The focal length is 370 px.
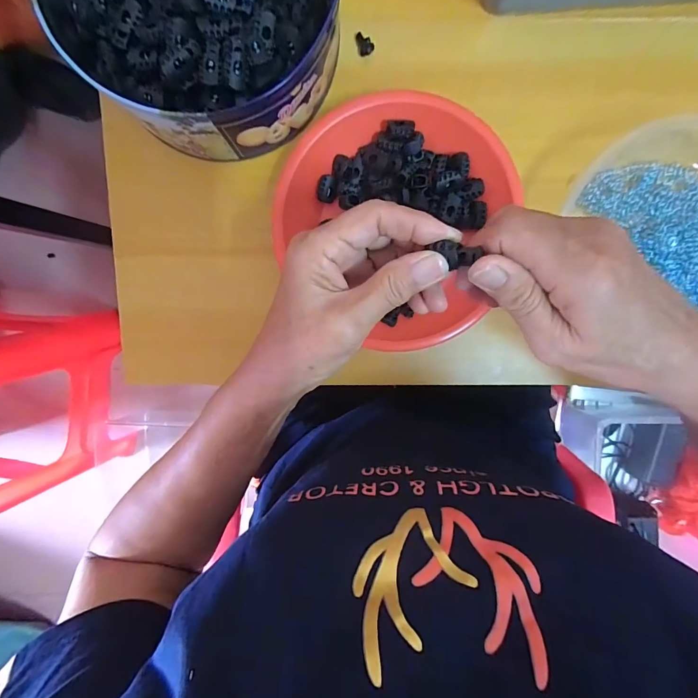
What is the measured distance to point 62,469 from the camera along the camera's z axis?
69.9 centimetres

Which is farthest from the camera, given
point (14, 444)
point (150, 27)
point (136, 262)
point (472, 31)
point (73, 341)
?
point (14, 444)

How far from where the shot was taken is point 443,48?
0.30 meters

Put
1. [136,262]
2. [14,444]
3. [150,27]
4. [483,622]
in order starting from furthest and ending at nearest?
[14,444] → [136,262] → [150,27] → [483,622]

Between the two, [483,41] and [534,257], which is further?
[483,41]

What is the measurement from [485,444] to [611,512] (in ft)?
0.50

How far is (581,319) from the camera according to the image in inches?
6.90

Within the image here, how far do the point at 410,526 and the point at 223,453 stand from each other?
0.13 metres

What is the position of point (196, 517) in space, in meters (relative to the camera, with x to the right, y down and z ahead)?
(-0.109, 0.120, 0.266)

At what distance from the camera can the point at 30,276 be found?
0.86 m

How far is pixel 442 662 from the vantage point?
14.9 centimetres

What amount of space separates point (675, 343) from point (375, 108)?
25.5 centimetres

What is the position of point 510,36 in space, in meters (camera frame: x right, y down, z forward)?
(0.127, -0.245, 0.291)

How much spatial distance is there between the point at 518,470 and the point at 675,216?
0.27 metres

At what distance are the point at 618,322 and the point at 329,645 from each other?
18.7 centimetres

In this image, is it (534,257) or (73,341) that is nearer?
(534,257)

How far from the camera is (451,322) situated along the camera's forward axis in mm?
319

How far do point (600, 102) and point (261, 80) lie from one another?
0.28 m

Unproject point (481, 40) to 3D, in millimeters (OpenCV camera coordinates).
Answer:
(106, -246, 295)

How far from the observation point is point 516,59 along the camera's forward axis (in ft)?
0.97

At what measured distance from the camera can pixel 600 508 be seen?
15.98 inches

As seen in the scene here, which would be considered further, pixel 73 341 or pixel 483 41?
pixel 73 341

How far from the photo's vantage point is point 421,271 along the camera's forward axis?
0.20 metres
